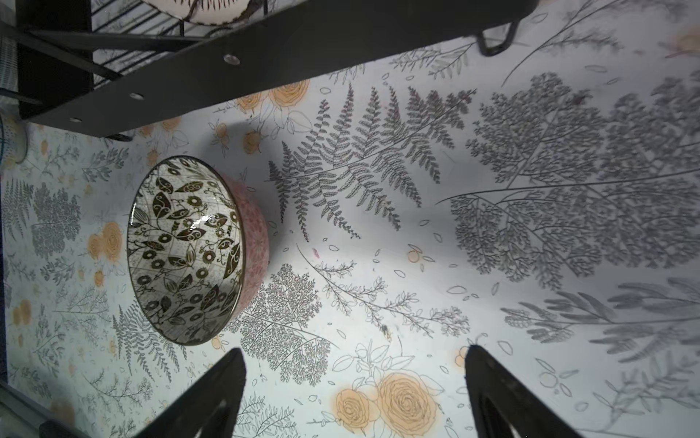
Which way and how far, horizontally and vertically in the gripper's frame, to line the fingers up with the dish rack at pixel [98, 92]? Left 0.178 m, up 0.086 m.
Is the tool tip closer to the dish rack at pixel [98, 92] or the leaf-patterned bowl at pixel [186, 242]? The leaf-patterned bowl.
